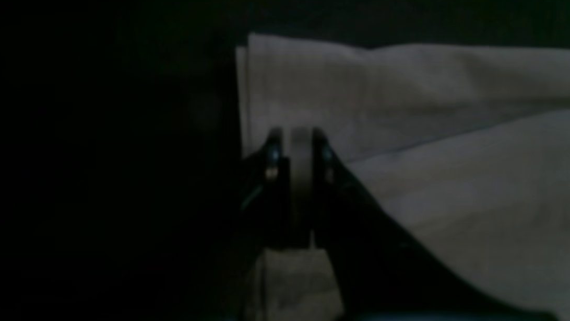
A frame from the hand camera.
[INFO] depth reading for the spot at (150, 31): 15.6 cm
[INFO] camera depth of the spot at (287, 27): 15.6 cm
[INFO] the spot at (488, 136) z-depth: 15.7 cm
